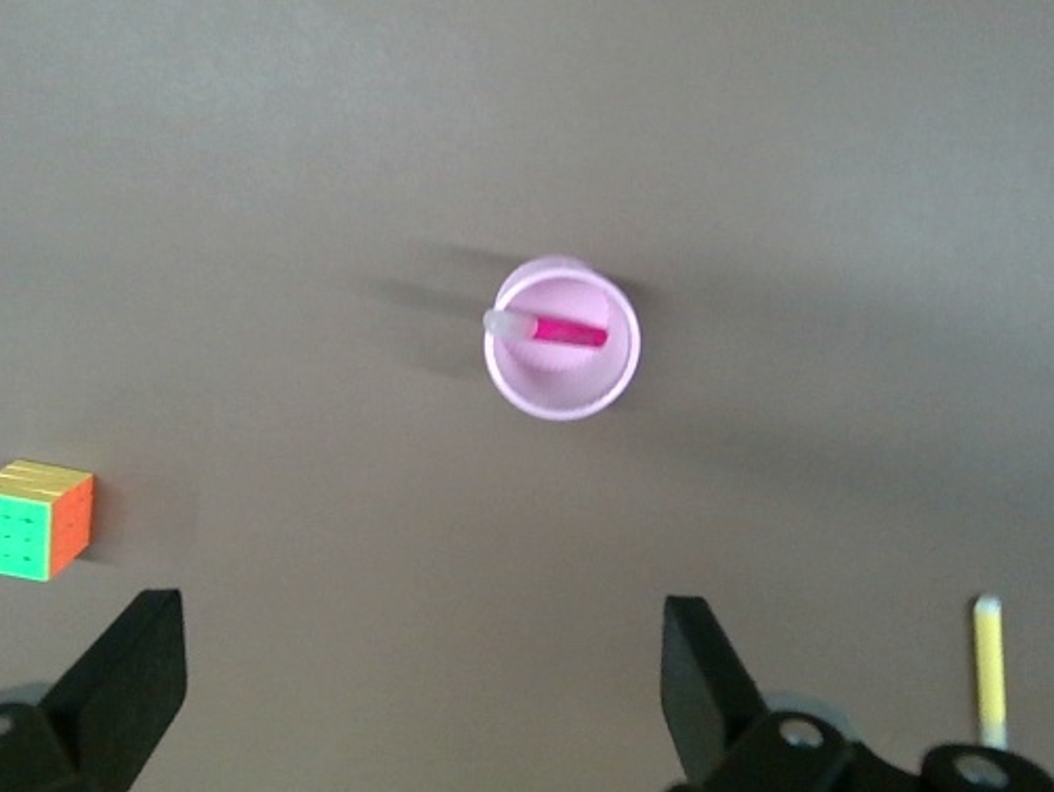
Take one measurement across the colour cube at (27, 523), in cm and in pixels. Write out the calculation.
Actual size ≈ 8.3 cm
Edges: (21, 577), (34, 462)
Apparent size = √((34 − 21)² + (577 − 462)²) = 116 px
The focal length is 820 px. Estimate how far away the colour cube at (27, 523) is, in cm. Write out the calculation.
Depth = focal length × actual size / apparent size = 820 × 8.3 / 116 = 58.7 cm
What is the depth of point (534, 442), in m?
0.589
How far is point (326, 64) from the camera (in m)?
0.541
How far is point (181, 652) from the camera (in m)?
0.156
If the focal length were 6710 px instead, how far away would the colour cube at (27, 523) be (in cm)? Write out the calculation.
Depth = focal length × actual size / apparent size = 6710 × 8.3 / 116 = 480.1 cm
